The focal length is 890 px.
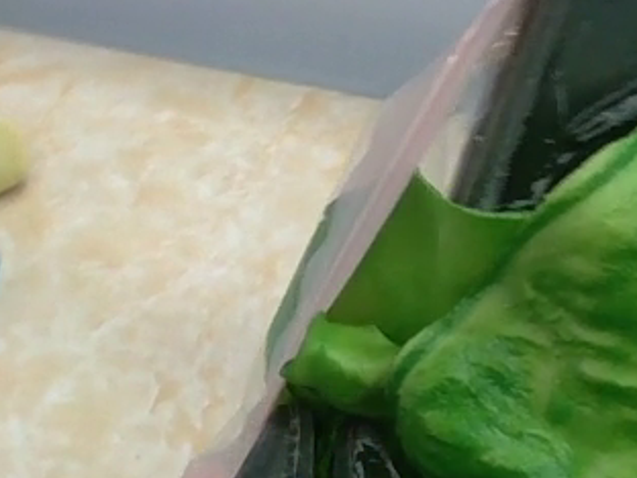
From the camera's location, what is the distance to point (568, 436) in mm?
103

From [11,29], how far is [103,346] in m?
0.360

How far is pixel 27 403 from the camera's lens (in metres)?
0.457

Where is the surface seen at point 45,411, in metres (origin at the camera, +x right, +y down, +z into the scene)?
(-0.142, 0.090, 0.454)

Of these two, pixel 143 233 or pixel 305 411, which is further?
pixel 143 233

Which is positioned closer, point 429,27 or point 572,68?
point 572,68

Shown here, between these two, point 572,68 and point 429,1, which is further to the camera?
point 429,1

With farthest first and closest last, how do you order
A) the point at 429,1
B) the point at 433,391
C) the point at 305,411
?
1. the point at 429,1
2. the point at 305,411
3. the point at 433,391

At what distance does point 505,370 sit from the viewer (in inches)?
4.21

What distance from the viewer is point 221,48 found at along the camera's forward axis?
74.8 centimetres

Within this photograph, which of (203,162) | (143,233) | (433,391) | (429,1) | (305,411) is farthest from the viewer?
(429,1)

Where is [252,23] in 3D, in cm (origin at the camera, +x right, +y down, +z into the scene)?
(-5.3, -17.0, 72.3)

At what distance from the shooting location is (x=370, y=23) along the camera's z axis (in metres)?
0.688

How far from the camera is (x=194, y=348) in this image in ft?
1.590

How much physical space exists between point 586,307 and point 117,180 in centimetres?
51.5

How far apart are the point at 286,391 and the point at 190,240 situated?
0.421m

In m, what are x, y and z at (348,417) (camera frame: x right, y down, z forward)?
(0.004, 0.027, 0.129)

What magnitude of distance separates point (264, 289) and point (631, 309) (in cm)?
42.3

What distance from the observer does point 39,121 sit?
0.640 metres

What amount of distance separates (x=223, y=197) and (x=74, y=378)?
164 mm

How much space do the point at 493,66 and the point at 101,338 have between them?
401 millimetres

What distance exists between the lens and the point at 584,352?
0.103m

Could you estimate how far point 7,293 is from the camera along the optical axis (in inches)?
20.31
